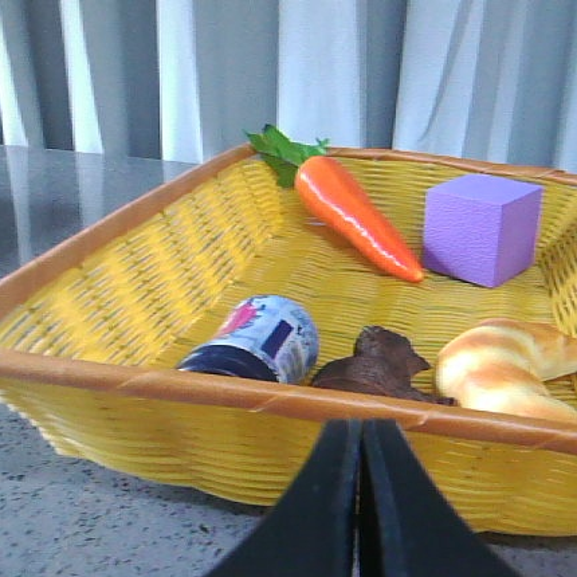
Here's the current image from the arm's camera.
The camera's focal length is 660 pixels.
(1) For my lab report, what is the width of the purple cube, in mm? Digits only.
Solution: 81
